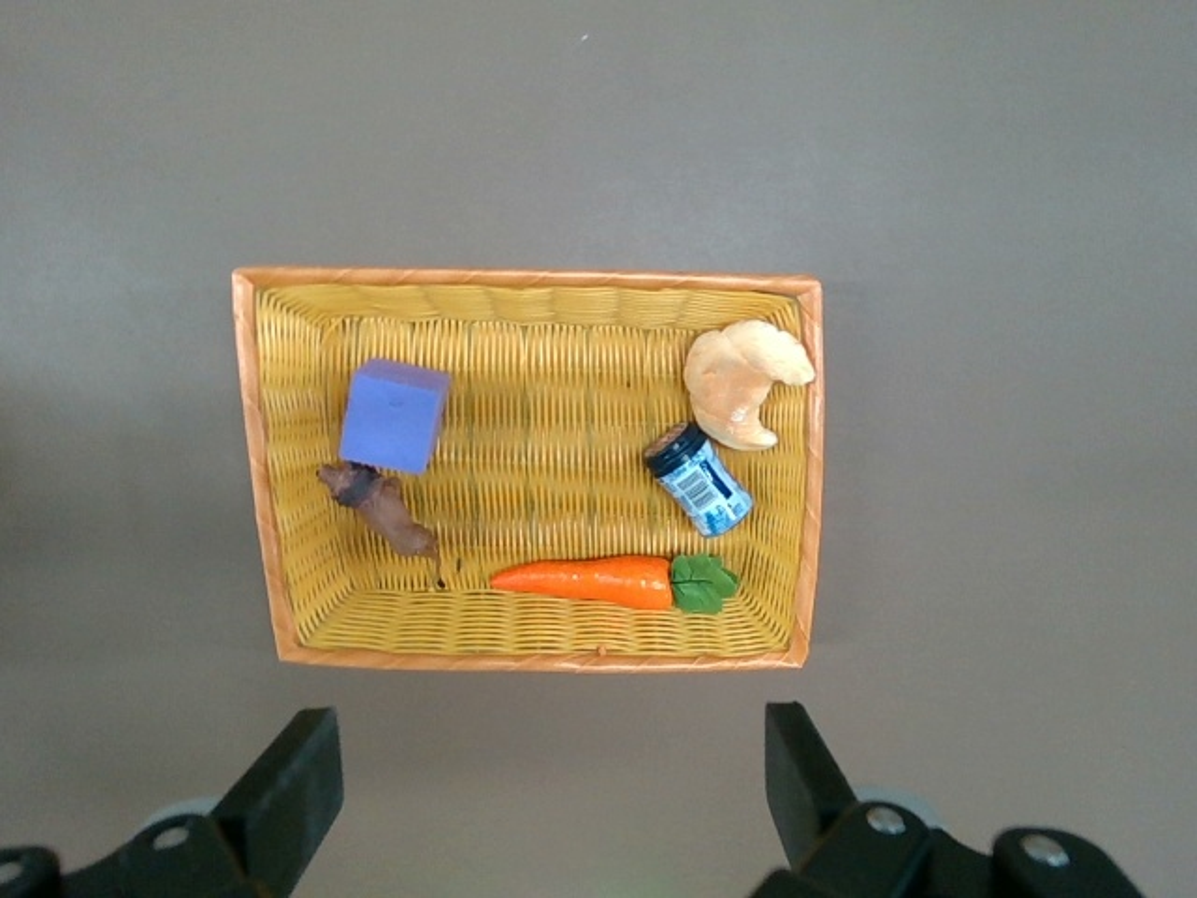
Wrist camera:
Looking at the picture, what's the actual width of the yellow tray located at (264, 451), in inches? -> 11.2 inches
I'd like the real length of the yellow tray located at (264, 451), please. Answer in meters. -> 0.399 meters
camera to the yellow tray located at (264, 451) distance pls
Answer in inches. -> 19.5 inches
